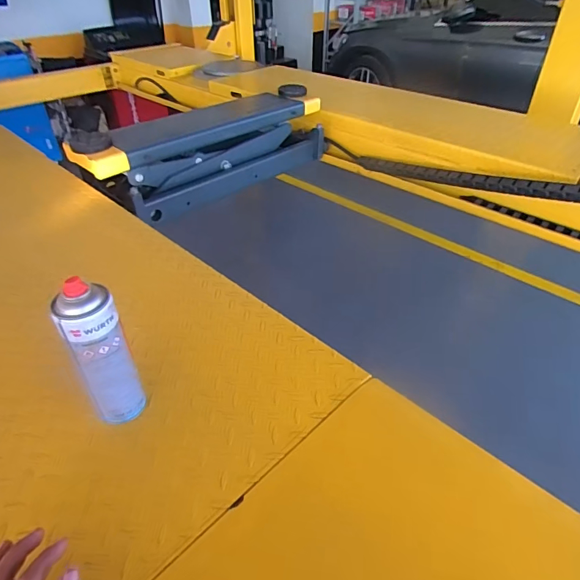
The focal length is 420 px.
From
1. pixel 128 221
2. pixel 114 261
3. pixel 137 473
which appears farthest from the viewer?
pixel 128 221

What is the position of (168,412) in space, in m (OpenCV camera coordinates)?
(-0.170, 0.170, 0.581)

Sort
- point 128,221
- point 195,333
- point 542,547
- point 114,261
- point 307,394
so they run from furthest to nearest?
point 128,221 > point 114,261 > point 195,333 > point 307,394 > point 542,547

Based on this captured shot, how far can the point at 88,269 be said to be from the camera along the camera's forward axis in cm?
85.7

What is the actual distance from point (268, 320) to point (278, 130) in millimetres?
1061

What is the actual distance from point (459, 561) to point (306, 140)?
1.519 metres

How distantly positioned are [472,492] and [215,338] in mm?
422

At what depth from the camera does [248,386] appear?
61.3 cm

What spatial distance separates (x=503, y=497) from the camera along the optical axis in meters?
0.460

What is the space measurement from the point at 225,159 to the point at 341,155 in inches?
18.91

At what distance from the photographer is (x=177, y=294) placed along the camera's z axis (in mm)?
782

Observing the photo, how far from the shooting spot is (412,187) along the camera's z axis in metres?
1.509

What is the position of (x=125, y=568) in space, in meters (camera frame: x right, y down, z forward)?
(-0.171, 0.288, 0.430)

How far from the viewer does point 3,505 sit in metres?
0.483

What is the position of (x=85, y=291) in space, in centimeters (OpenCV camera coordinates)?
(-22.3, 0.2, 45.4)

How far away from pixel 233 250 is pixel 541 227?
2043 mm

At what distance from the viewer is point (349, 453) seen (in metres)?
0.521

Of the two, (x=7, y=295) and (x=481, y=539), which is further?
(x=7, y=295)

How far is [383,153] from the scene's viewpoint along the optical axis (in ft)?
5.009

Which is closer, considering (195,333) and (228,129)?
(195,333)

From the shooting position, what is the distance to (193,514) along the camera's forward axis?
47.2 centimetres

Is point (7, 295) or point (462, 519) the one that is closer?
point (462, 519)

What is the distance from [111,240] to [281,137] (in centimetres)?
88.1
